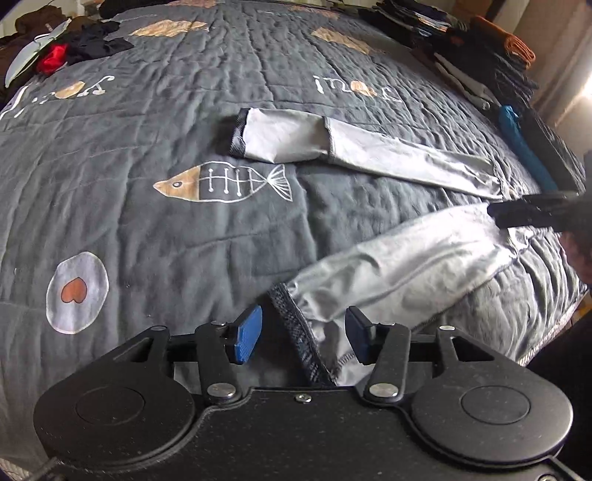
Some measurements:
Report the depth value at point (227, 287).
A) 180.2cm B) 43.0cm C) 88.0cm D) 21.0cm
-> D
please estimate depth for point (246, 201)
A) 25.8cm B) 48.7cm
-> A
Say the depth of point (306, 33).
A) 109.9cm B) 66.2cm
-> B
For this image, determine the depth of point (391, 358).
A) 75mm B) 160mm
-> A
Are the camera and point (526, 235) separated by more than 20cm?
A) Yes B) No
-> A
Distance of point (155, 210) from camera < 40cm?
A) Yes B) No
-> A
